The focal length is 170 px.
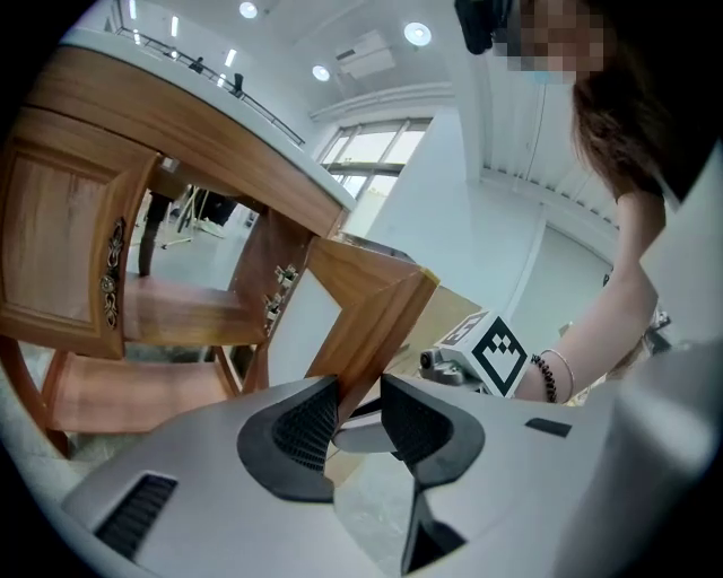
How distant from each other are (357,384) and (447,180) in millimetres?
3052

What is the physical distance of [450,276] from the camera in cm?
205.4

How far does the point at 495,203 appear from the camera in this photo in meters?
1.831

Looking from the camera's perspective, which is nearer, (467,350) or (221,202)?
(467,350)

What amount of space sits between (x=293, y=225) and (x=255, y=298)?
0.697ft

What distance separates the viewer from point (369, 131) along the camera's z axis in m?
3.580

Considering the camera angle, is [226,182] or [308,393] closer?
[308,393]

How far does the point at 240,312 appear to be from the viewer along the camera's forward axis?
14.78 inches

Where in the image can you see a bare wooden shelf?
(181, 309)

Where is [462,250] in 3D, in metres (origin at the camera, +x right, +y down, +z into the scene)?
(1.335, -0.514, 2.014)

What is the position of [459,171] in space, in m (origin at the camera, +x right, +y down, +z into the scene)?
(1.532, -1.843, 2.123)

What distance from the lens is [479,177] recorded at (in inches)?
73.93

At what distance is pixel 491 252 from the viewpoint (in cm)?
182.1

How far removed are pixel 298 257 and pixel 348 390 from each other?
290mm

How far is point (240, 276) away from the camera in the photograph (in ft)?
1.636

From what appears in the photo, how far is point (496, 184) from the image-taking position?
1798mm

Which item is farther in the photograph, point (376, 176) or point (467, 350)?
point (376, 176)

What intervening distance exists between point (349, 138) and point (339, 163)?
1.048 metres
